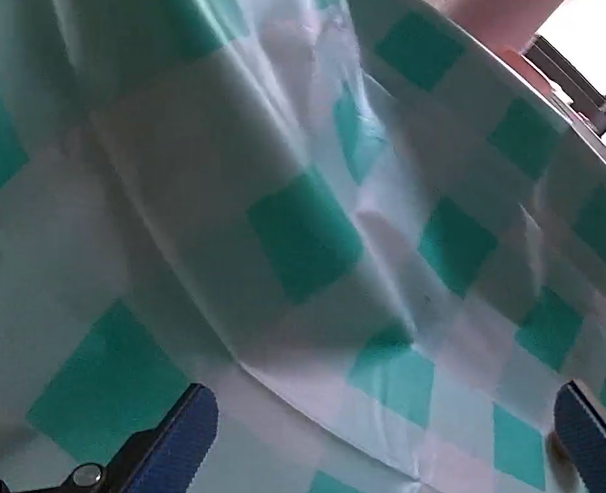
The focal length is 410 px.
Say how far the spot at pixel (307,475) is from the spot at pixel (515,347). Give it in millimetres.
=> 208 mm.
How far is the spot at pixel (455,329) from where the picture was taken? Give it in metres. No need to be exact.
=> 0.28 m.
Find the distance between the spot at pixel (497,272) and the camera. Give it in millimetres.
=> 288 mm.
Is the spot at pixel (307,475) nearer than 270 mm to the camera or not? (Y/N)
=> Y.
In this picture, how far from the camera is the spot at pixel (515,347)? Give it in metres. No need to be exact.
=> 0.28 m.
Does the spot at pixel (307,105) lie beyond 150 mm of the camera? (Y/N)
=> Y.
